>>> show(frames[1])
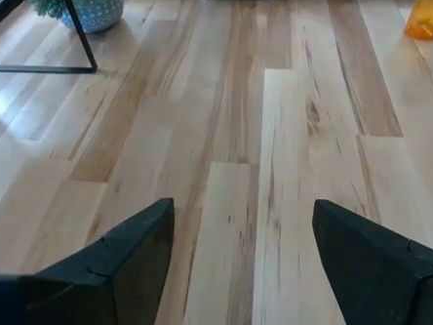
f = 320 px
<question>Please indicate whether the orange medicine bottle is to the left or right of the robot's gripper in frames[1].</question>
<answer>right</answer>
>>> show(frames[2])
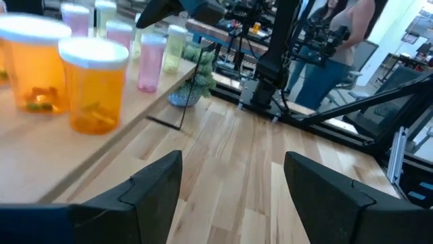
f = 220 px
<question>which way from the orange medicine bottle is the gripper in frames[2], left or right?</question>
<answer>right</answer>
